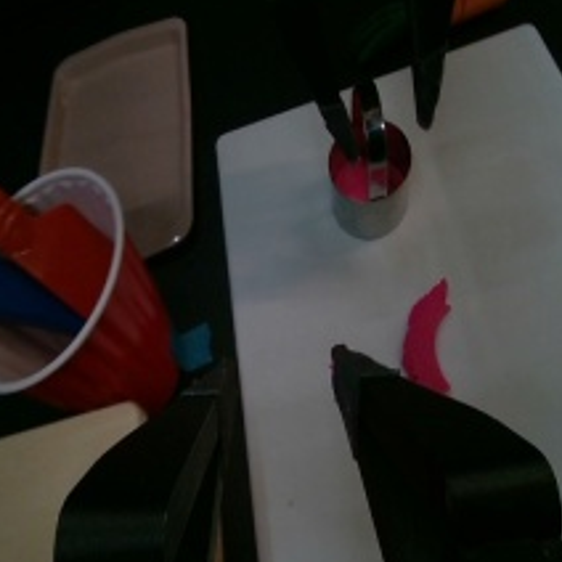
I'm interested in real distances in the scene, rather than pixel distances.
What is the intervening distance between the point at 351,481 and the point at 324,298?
0.294ft

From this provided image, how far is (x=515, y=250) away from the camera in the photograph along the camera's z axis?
265 millimetres

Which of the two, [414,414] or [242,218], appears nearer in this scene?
[414,414]

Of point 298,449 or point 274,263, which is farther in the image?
point 274,263

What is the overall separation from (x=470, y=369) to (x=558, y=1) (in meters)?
0.248

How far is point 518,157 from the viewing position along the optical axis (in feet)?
0.950

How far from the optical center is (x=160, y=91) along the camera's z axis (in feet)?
1.244

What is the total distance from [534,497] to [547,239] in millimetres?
235

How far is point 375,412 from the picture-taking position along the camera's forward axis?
0.105 meters

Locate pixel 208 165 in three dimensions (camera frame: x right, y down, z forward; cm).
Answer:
(-5.9, -7.0, 33.9)

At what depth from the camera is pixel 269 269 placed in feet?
0.961

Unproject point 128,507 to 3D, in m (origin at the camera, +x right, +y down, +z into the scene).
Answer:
(-0.026, 0.030, 0.070)

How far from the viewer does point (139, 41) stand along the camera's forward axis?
0.401 metres

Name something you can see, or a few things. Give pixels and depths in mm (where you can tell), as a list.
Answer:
- cutter (369, 173)
- curved pink strip (433, 332): 254 mm
- white board (507, 192): 281 mm

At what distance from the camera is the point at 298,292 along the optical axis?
0.282 m

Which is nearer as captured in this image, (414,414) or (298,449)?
(414,414)

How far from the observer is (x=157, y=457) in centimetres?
8.3
